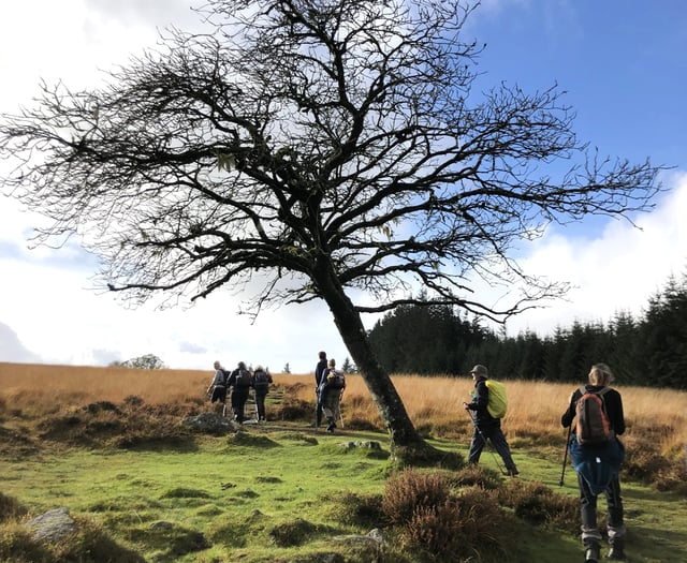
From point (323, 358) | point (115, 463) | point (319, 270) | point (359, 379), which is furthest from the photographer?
point (359, 379)

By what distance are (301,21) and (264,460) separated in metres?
8.14

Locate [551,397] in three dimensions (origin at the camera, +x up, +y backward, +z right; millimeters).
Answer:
(-4170, -18906, 7472)

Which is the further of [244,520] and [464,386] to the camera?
[464,386]

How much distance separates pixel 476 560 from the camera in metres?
5.16

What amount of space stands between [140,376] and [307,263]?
21.9 metres

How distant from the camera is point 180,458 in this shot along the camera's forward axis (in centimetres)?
1128

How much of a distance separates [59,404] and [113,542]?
15.2m

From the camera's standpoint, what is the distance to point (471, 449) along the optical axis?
359 inches

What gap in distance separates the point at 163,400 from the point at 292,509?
1515 cm

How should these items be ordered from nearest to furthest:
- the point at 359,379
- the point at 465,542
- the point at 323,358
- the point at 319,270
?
the point at 465,542 < the point at 319,270 < the point at 323,358 < the point at 359,379

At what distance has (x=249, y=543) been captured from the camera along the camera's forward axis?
5.11 metres

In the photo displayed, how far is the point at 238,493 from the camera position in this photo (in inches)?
288

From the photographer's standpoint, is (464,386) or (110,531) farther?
(464,386)

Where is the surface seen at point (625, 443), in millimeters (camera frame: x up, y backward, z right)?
(-3508, -11375, 6098)

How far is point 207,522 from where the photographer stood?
231 inches

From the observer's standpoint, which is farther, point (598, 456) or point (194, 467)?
point (194, 467)

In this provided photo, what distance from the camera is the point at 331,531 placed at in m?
5.45

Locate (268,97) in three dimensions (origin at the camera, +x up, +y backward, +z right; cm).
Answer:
(288, -819, -116)

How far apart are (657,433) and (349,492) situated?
1115 cm

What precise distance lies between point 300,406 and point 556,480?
11.4 metres

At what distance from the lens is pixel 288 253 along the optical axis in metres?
9.08

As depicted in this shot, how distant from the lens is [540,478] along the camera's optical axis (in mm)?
9359
